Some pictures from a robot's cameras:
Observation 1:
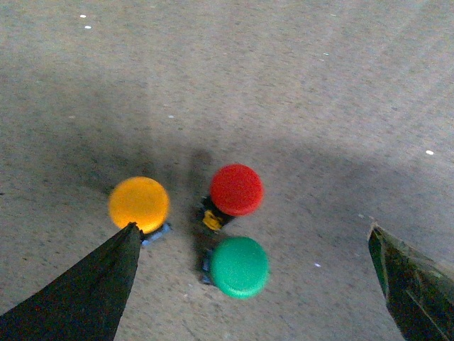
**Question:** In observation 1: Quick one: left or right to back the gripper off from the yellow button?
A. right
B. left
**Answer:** A.

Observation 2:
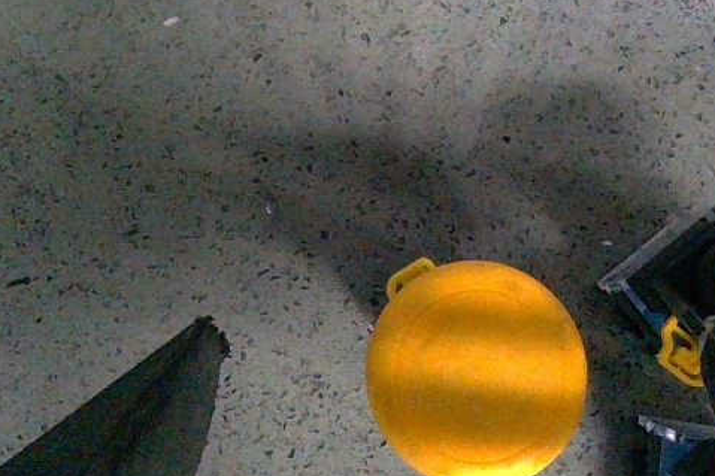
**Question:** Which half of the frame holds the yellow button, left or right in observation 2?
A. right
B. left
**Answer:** A.

